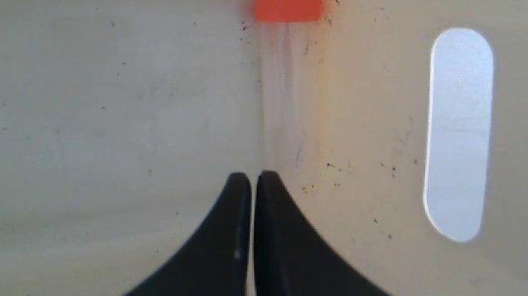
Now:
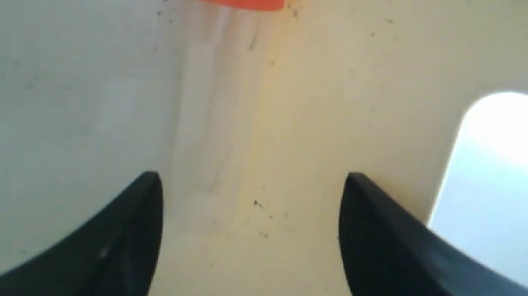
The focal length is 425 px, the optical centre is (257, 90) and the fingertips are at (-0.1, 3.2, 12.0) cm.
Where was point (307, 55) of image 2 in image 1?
[341, 47]
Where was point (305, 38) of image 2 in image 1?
[338, 36]
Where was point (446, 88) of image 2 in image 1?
[419, 38]
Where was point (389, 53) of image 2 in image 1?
[386, 29]
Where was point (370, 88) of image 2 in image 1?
[381, 55]
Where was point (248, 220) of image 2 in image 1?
[325, 178]
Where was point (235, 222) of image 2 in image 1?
[316, 183]
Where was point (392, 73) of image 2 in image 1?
[391, 40]
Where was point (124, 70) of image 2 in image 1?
[223, 79]
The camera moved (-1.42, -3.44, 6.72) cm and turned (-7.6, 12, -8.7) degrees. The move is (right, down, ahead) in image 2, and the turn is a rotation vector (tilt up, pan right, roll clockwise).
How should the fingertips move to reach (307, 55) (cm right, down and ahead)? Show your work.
In image 1: (341, 47)
Lens distortion: small
Corrected for the turn = (341, 47) rotated by (7.6, -12, 8.7) degrees = (262, -3)
Disparity in y = -3 - 55 = -58 px
Pixels from centre = -3 - 90 = -93 px
Depth = (focal length · move down - pixels from centre · move ahead) / disparity = (425 · (-3.44) - (-93) · 6.72) / (-58) = (-1462 - (-624.96)) / (-58) = -837.04 / (-58) = 14.4 cm
Right of the camera = (x - centre x) · depth / focal length = (307 - 257) · 14.4 / 425 = 1.7 cm
Down from the camera = (y - centre y) · depth / focal length = (55 - 90) · 14.4 / 425 = -1.2 cm
Offset = (right, down, depth) - fingertips = (1.7, -1.2, 14.4) - (-0.1, 3.2, 12.0) = (1.8, -4.4, 2.4) cm
Between the fingers? no
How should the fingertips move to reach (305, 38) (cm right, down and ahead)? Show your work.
In image 1: (338, 36)
Lens distortion: small
Corrected for the turn = (338, 36) rotated by (7.6, -12, 8.7) degrees = (261, -15)
Disparity in y = -15 - 38 = -53 px
Pixels from centre = -15 - 90 = -105 px
Depth = (focal length · move down - pixels from centre · move ahead) / disparity = (425 · (-3.44) - (-105) · 6.72) / (-53) = (-1462 - (-705.6)) / (-53) = -756.4 / (-53) = 14.3 cm
Right of the camera = (x - centre x) · depth / focal length = (305 - 257) · 14.3 / 425 = 1.6 cm
Down from the camera = (y - centre y) · depth / focal length = (38 - 90) · 14.3 / 425 = -1.7 cm
Offset = (right, down, depth) - fingertips = (1.6, -1.7, 14.3) - (-0.1, 3.2, 12.0) = (1.7, -4.9, 2.3) cm
Between the fingers? no
